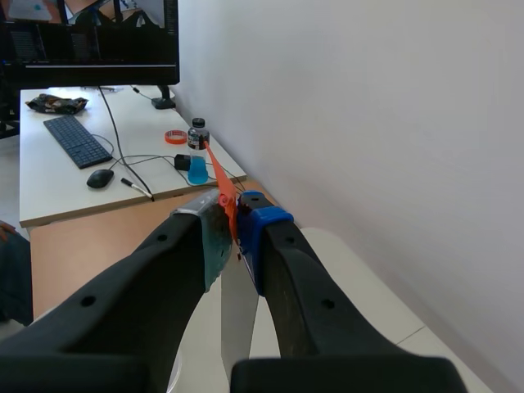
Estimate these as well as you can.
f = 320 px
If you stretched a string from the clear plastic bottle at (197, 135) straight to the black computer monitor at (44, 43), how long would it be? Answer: 64.4 cm
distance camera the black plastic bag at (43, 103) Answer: 133.7 cm
